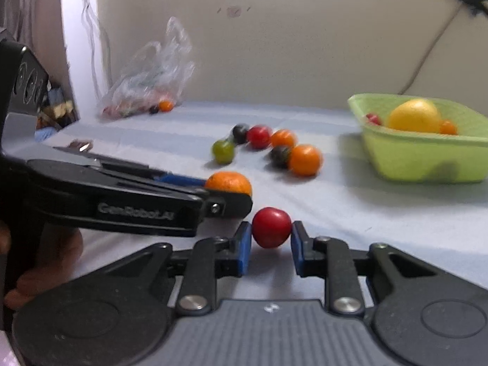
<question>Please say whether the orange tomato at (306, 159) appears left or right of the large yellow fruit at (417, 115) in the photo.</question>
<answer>left</answer>
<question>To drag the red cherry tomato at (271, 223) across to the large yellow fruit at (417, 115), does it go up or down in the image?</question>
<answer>up</answer>
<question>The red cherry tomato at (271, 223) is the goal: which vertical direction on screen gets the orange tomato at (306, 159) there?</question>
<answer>down</answer>
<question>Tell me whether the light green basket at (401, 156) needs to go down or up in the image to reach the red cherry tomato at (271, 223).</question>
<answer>down</answer>
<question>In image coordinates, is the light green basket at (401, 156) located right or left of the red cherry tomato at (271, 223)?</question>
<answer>right</answer>
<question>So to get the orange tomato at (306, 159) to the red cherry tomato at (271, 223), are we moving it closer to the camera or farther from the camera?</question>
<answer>closer</answer>
